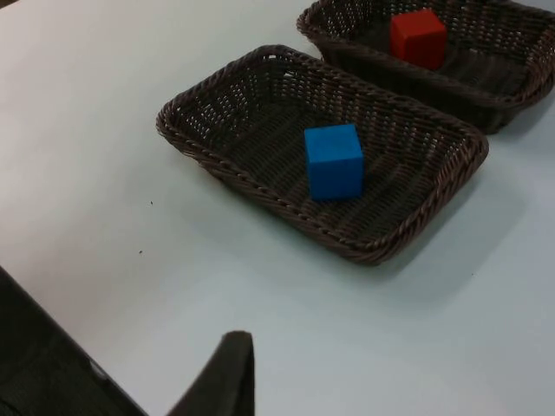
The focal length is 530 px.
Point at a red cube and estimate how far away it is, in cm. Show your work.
Location: (417, 37)
Edge pixels: (389, 39), (446, 39)
Size in pixels = 446 − 389 = 57 px
Physical size ≈ 6.5 cm
Depth = focal length × physical size / size in pixels = 530 × 6.5 / 57 = 60.4 cm
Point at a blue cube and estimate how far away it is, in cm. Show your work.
Location: (334, 161)
Edge pixels: (332, 126), (337, 199)
Size in pixels = √((337 − 332)² + (199 − 126)²) = 73 px
Physical size ≈ 7.1 cm
Depth = focal length × physical size / size in pixels = 530 × 7.1 / 73 = 51.5 cm
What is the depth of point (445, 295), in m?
0.448
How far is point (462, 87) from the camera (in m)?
0.528
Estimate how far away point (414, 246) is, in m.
0.485
